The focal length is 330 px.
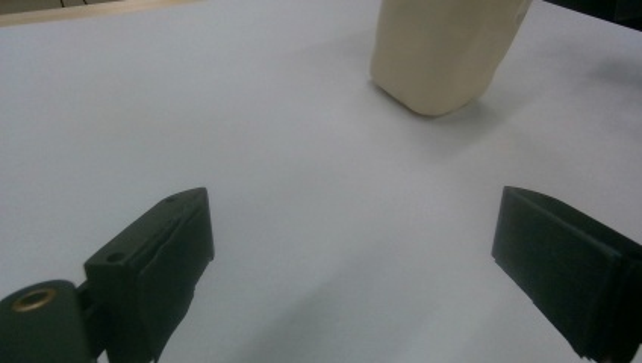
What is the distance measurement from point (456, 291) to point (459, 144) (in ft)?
0.391

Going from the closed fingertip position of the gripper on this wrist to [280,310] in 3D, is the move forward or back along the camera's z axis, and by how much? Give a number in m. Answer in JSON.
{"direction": "forward", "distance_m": 0.032}

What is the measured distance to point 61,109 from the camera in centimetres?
22.6

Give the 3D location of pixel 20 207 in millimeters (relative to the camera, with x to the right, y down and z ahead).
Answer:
(-156, 14, 169)

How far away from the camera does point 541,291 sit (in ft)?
0.245

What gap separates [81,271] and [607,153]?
1.147ft

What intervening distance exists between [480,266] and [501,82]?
21.9 centimetres

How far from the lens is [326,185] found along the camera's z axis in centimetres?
19.9

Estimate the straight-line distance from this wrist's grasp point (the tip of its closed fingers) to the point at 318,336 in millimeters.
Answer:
66

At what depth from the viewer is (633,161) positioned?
0.804ft

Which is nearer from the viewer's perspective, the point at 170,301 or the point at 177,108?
the point at 170,301

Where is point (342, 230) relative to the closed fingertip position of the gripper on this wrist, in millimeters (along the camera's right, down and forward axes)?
(2, 20, 65)

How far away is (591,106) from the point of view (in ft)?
0.970

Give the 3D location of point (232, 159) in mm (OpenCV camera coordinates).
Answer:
(-55, -13, 207)

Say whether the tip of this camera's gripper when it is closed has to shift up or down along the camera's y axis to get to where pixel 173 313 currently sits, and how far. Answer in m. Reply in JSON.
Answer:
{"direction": "down", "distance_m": 0.022}

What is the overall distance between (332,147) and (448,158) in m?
0.081

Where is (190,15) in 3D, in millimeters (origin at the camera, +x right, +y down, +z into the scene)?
(-141, -179, 353)

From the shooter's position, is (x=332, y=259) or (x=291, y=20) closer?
(x=332, y=259)

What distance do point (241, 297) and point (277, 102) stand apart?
6.19 inches

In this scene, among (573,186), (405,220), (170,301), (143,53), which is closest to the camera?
(170,301)

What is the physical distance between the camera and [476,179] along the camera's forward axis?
21.5 cm

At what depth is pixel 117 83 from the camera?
0.831 ft

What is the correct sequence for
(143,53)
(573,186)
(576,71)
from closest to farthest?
(573,186)
(143,53)
(576,71)

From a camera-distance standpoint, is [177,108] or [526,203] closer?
[526,203]

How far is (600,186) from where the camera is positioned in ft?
0.725

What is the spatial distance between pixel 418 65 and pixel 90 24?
31.6 centimetres

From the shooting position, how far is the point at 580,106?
11.57 inches
